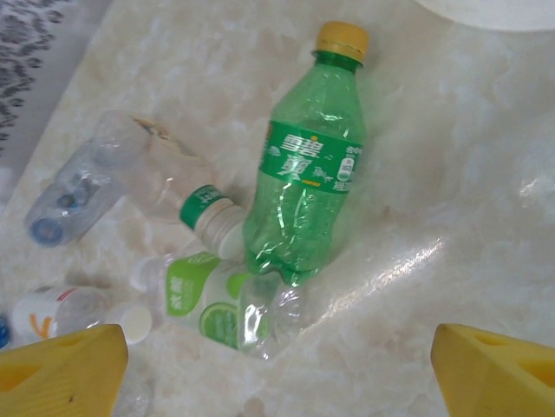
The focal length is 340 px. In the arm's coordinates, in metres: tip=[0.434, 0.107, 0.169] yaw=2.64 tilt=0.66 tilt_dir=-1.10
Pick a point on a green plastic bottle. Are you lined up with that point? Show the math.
Green plastic bottle: at (308, 174)
Where the gripper would land if lowered vertically: (407, 245)
Gap right in the picture ≈ -0.042 m
Gap up in the picture ≈ 0.046 m
Picture right, in the arm's axes = (cos(yaw), sin(yaw)) = (cos(2.64), sin(2.64)) = (-0.877, 0.481)
Picture up, in the arm's axes = (-sin(yaw), cos(yaw)) = (-0.481, -0.877)
Move = gap right × picture right + gap up × picture up = -0.042 × (-0.877, 0.481) + 0.046 × (-0.481, -0.877) = (0.015, -0.061) m
Target = tip + move = (0.434, 0.107) + (0.015, -0.061) = (0.449, 0.046) m
Distance to move = √(0.015² + (-0.061)²) = 0.063 m
Lined up (within 0.02 m)? 0.063 ≥ 0.02, so no
